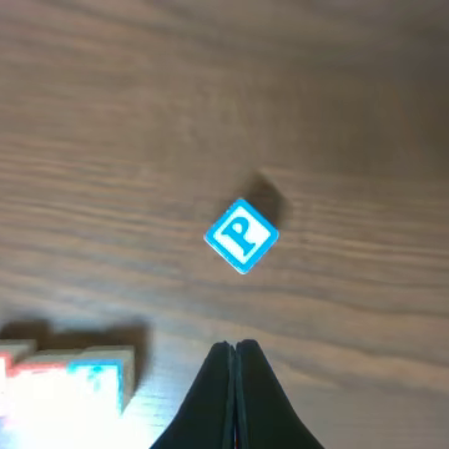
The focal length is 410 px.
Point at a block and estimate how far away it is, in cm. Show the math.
Position in the image: (242, 235)
Opposite edges: (223, 256), (261, 215)
Size in the image = sqrt((261 - 223)**2 + (256 - 215)**2) = 56 px
Actual size ~ 3.0 cm
Depth = focal length * actual size / size in the image = 410 * 3.0 / 56 = 22.0 cm
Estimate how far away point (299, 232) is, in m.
0.25
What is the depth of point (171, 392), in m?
0.24
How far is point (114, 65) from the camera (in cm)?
25.5
